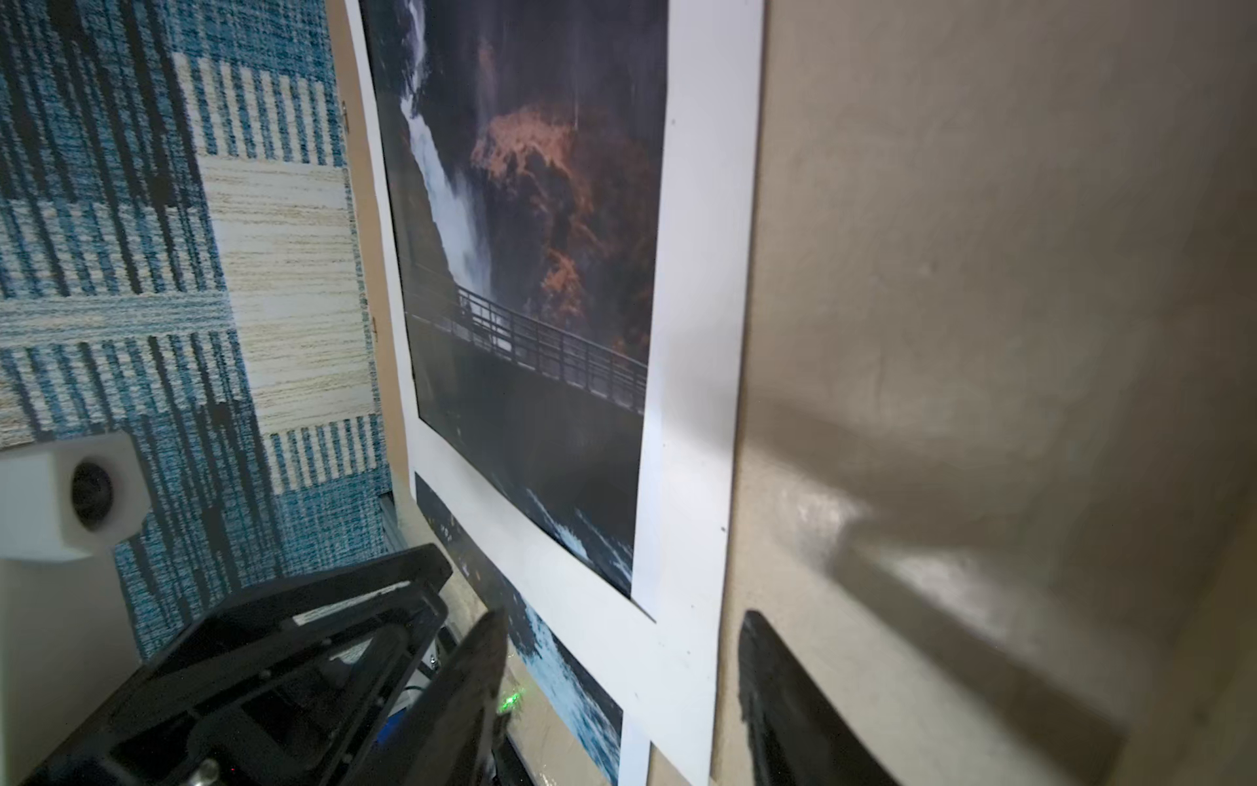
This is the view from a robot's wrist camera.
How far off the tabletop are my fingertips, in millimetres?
44 mm
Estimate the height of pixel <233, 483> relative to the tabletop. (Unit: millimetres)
128 mm
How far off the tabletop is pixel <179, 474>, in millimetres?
165 mm
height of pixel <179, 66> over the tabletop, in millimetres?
92 mm
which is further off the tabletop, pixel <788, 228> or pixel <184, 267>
pixel <184, 267>
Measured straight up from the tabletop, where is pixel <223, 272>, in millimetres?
95 mm
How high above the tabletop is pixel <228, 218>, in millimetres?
83 mm
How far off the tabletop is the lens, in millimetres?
92 mm
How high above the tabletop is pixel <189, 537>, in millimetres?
173 mm
